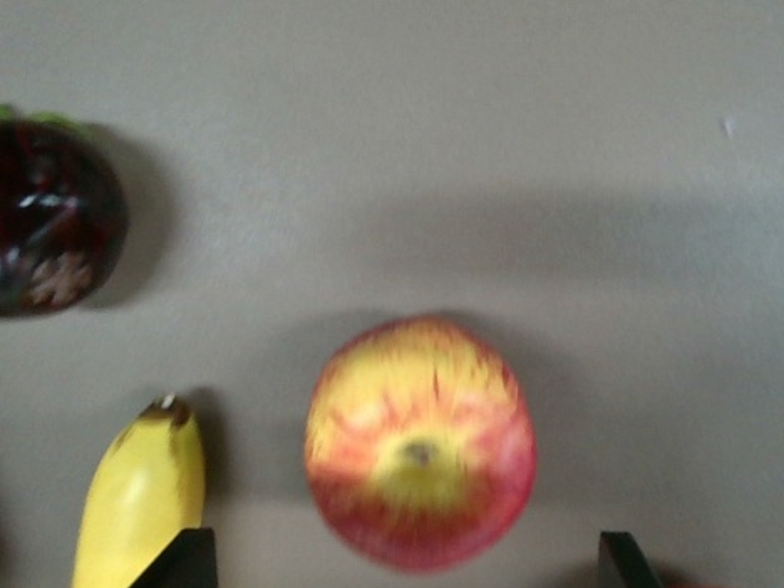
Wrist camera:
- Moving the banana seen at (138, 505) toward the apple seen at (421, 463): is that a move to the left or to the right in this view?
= right
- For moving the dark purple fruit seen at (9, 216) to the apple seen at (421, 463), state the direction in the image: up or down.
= down
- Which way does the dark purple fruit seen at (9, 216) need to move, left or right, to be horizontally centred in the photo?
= right
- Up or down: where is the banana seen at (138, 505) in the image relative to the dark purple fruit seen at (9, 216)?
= down
